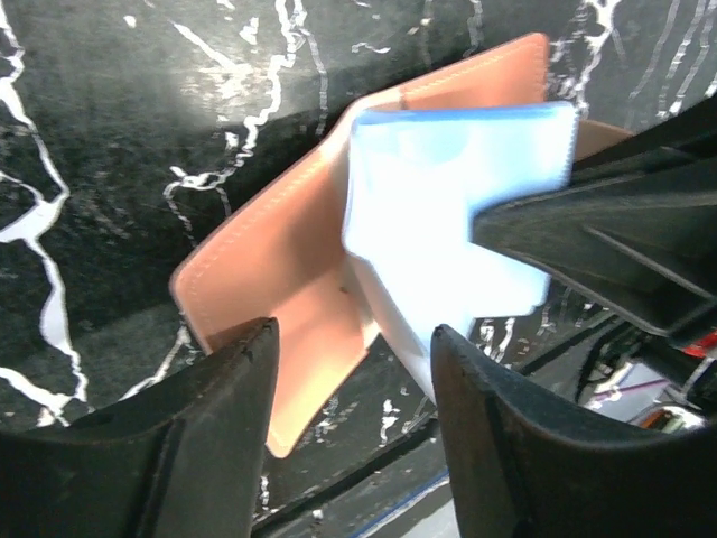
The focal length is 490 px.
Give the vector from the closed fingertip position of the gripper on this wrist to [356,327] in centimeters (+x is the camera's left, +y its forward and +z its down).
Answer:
(-0.1, 5.7, 0.6)

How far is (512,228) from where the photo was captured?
6.41 inches

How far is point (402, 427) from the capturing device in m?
0.303

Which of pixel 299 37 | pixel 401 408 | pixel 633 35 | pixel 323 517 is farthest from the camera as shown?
pixel 323 517

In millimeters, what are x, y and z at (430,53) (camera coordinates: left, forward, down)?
(-25, 165, -74)

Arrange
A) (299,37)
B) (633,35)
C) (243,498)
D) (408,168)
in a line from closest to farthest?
(243,498) < (299,37) < (408,168) < (633,35)

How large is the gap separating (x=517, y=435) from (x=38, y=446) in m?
0.057

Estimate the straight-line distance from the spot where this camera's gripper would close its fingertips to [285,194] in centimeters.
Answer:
4.7

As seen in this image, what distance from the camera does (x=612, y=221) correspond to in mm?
155

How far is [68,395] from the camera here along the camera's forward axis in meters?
0.153

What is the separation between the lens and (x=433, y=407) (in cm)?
31.1

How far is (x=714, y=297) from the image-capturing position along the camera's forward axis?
0.155 meters

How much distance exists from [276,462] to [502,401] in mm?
185

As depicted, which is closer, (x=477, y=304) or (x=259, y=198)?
(x=259, y=198)

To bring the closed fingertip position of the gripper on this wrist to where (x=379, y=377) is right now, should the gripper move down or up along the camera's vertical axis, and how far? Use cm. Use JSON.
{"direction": "down", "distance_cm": 3.8}

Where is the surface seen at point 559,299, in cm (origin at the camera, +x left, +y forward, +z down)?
(-14.2, 33.9, 2.2)

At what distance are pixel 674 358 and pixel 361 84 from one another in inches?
18.11

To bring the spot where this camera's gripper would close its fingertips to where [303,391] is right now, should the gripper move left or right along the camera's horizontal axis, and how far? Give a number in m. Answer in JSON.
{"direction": "left", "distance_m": 0.021}

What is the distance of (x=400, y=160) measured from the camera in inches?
6.11

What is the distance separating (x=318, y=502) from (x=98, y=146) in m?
0.252

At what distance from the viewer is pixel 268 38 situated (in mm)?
131

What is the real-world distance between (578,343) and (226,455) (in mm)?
395

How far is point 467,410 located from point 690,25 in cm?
26.8

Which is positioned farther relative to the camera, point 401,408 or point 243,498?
point 401,408

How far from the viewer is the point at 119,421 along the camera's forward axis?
7.3cm

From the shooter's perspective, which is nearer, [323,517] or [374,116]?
[374,116]

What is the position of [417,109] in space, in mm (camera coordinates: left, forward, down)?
(-20, 164, -54)
